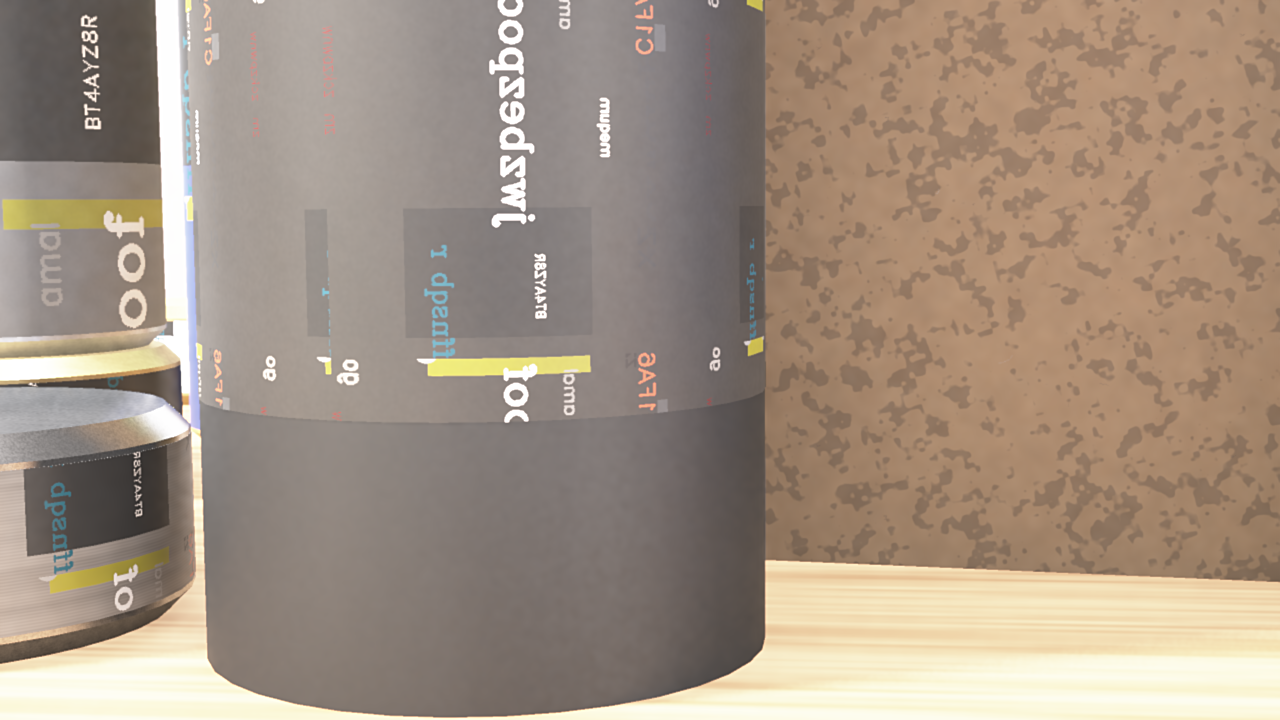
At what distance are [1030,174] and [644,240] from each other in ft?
0.355

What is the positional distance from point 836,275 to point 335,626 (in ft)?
0.427

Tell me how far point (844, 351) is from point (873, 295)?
0.039 feet

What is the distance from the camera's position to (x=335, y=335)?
0.744 ft

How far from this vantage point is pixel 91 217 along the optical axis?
39.3 cm

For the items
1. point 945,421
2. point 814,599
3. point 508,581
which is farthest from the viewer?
point 945,421

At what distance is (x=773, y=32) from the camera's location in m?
0.319

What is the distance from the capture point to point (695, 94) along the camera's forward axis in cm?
23.5

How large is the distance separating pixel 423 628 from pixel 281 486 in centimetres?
2.8

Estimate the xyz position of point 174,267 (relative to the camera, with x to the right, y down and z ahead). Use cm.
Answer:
(-90.7, -18.0, 331.0)

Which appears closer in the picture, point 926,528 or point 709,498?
point 709,498

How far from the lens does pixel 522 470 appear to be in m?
0.226

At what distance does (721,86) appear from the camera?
240 mm

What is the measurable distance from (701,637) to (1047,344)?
10.5cm

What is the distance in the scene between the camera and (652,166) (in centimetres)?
23.0

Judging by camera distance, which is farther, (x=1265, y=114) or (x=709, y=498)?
(x=1265, y=114)

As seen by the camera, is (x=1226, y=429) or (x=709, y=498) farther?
(x=1226, y=429)

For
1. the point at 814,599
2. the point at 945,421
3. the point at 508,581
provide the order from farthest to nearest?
1. the point at 945,421
2. the point at 814,599
3. the point at 508,581

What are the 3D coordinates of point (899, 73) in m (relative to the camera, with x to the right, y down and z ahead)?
(0.048, -0.053, 0.315)

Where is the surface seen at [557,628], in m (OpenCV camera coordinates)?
(-0.011, 0.036, 0.229)

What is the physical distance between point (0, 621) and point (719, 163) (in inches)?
4.97

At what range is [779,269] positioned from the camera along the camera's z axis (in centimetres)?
32.3

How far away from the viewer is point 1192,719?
0.739 ft
